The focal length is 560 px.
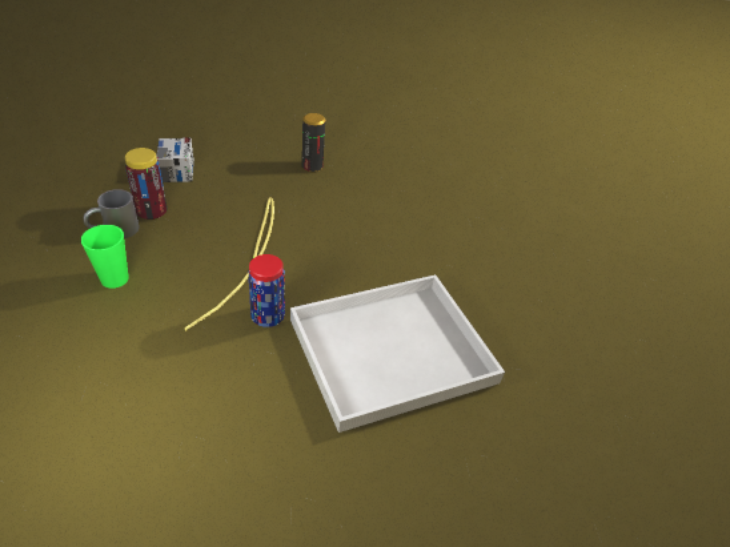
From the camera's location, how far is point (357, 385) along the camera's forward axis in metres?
0.94

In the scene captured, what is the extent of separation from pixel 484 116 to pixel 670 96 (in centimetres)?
69.0

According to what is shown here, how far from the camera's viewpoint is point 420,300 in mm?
1102

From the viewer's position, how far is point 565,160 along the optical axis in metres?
1.55

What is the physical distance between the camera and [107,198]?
114.1 centimetres

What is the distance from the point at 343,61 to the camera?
1885 millimetres

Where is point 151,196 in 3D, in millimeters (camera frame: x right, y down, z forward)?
(-447, -161, 1159)

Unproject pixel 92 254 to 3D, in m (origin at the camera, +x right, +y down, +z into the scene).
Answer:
(-0.484, -0.033, 0.977)

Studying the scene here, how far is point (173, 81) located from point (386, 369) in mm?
1191

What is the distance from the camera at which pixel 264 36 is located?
198.2cm

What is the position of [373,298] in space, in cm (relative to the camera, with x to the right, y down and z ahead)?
(1.6, 4.9, 107.9)

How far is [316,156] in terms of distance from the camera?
1.36 m

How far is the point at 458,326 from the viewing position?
1.06 m

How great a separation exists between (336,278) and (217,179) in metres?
0.43

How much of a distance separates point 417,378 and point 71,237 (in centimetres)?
76.2

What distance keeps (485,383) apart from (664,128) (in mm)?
1208

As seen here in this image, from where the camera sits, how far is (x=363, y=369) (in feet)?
3.17

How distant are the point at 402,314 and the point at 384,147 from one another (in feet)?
2.00
